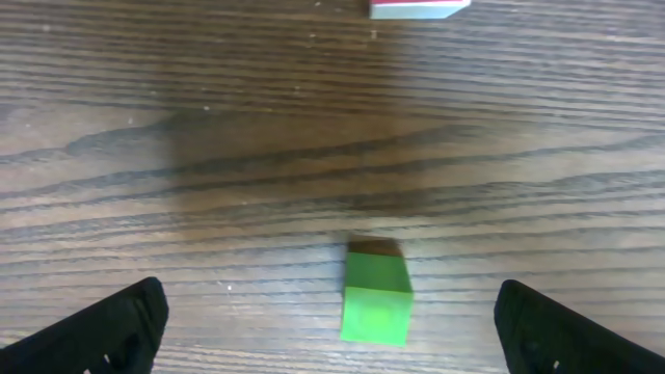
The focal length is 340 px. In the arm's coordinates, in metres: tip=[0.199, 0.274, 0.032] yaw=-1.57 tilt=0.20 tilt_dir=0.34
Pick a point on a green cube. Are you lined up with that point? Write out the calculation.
Green cube: at (377, 284)
Where the gripper would land: (341, 225)
Offset right in the picture ≈ 0.016 m
Offset up in the picture ≈ -0.015 m
Picture right, in the arm's axes = (cos(yaw), sin(yaw)) = (cos(-1.57), sin(-1.57)) = (0.001, -1.000)
Picture up, in the arm's axes = (-sin(yaw), cos(yaw)) = (1.000, 0.001)
Move = offset right · picture right + offset up · picture up = 0.016 · (0.001, -1.000) + (-0.015) · (1.000, 0.001) = (-0.015, -0.016) m
New position = tip + move = (0.199, 0.274) + (-0.015, -0.016) = (0.184, 0.258) m
Distance to move = √((-0.015)² + (-0.016)²) = 0.022 m
Lined up (within 0.02 m)? 0.022 ≥ 0.02, so no
